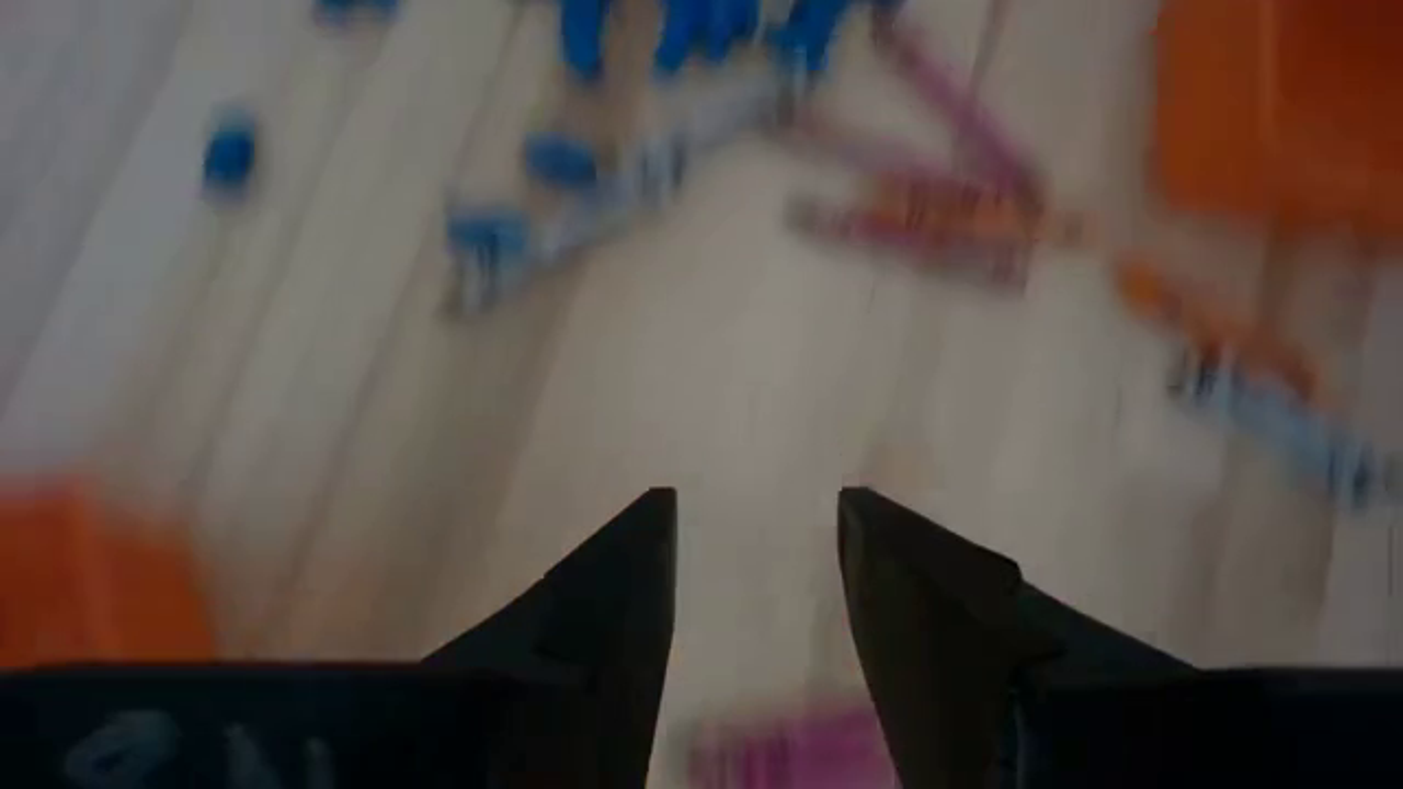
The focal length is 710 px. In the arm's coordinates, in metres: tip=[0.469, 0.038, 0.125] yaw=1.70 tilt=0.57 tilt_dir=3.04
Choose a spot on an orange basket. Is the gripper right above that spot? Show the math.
Orange basket: at (1250, 101)
Going straight down, the gripper lands at: (684, 537)
Offset right in the picture ≈ 0.173 m
Offset up in the picture ≈ 0.134 m
Picture right, in the arm's axes = (cos(yaw), sin(yaw)) = (cos(1.70), sin(1.70)) = (-0.129, 0.992)
Picture up, in the arm's axes = (-sin(yaw), cos(yaw)) = (-0.992, -0.129)
Move = offset right × picture right + offset up × picture up = 0.173 × (-0.129, 0.992) + 0.134 × (-0.992, -0.129) = (-0.155, 0.154) m
Goal = tip + move = (0.469, 0.038) + (-0.155, 0.154) = (0.314, 0.192) m
Distance to move = √((-0.155)² + 0.154²) = 0.218 m
Lined up (within 0.02 m)? 0.218 ≥ 0.02, so no
